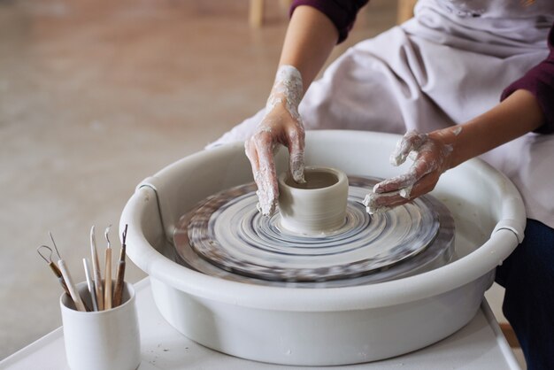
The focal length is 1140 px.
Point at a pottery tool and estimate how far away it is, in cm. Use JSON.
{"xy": [120, 273], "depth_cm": 135.0}
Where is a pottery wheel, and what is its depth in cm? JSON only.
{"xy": [299, 253], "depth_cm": 145.2}
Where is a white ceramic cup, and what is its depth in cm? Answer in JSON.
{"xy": [313, 201], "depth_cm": 145.8}
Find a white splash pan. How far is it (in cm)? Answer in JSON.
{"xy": [321, 308], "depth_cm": 128.2}
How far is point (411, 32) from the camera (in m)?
1.850
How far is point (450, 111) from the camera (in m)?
1.737
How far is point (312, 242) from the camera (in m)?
1.473
